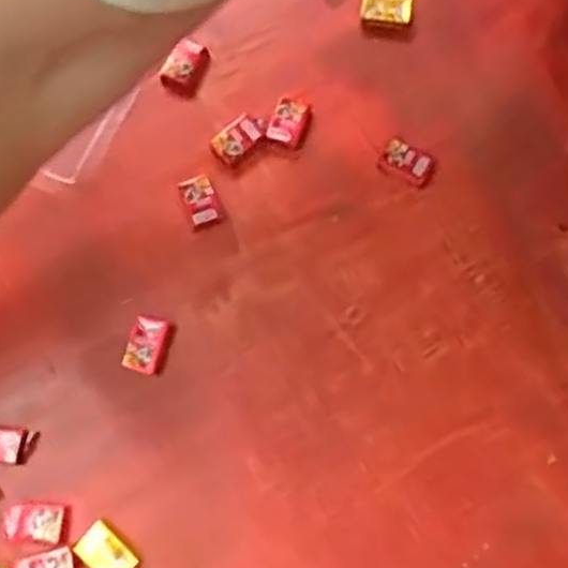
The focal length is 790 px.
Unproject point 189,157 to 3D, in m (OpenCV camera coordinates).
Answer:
(-0.048, -0.065, 0.402)

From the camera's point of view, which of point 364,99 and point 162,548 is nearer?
point 162,548

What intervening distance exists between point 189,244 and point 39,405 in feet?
0.340

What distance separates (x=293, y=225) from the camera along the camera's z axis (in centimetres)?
39.5

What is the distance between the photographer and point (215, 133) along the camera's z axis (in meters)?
0.404

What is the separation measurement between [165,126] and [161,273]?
76mm

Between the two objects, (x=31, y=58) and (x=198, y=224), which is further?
(x=198, y=224)

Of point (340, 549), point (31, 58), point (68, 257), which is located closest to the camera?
point (31, 58)

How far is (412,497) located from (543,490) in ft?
0.197

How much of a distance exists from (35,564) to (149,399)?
8.4 centimetres

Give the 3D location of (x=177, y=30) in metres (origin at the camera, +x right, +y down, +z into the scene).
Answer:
(-0.039, -0.094, 0.290)

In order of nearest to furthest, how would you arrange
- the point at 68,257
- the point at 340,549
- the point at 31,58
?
the point at 31,58 < the point at 340,549 < the point at 68,257

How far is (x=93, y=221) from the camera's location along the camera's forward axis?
1.293 feet

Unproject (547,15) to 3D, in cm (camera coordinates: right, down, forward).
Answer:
(14.3, -14.6, 42.0)

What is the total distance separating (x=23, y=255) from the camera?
390 mm

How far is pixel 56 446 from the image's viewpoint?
368mm

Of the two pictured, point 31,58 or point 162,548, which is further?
point 162,548

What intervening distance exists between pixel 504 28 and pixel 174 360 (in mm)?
246

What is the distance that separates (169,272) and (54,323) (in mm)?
61

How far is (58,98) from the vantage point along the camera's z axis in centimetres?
29.3

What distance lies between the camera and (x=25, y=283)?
1.272 feet

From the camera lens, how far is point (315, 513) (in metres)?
0.359

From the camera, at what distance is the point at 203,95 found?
40.7 centimetres
